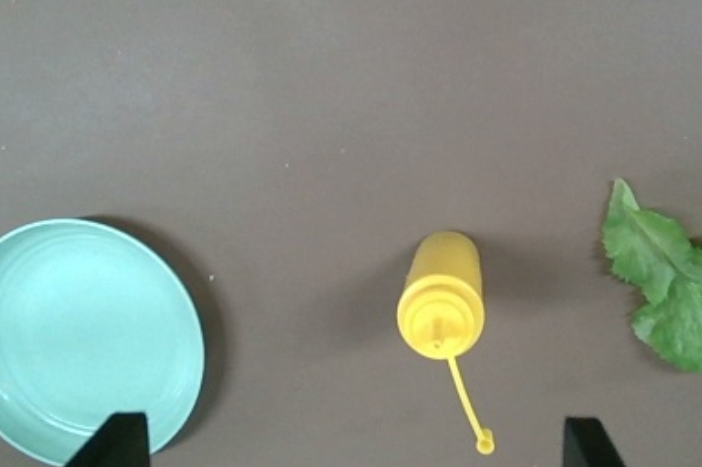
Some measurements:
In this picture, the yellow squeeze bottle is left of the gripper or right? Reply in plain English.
It's right for the yellow squeeze bottle.

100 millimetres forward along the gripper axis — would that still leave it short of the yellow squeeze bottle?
Yes

